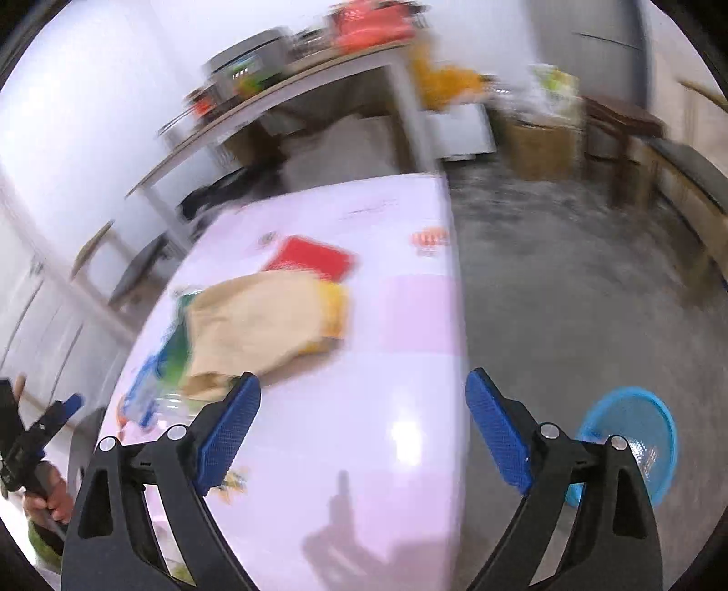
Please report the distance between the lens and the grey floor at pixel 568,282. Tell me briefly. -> About 70.5cm.
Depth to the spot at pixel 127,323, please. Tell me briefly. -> Approximately 109.1cm.
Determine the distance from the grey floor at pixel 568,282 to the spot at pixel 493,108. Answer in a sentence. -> I get 101.8cm.
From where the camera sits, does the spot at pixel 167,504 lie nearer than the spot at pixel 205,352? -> Yes.
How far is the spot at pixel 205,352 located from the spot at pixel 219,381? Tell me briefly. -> Roughly 3.3cm.
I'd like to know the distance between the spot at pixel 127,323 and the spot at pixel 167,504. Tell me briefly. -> About 159.1cm apart.
